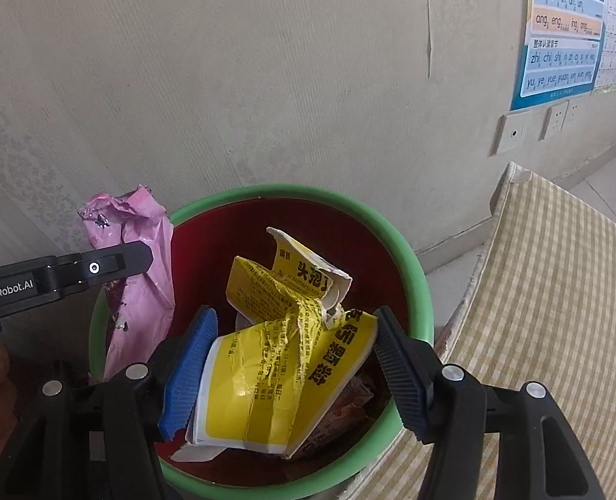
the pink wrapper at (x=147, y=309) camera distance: 0.152 m.
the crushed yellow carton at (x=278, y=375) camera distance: 0.097 m.
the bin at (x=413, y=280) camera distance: 0.173 m.
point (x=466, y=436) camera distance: 0.053 m.
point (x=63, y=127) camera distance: 0.208 m.
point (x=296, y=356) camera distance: 0.100 m.
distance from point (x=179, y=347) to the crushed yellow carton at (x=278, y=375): 0.034 m.
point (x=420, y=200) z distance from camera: 0.496 m.
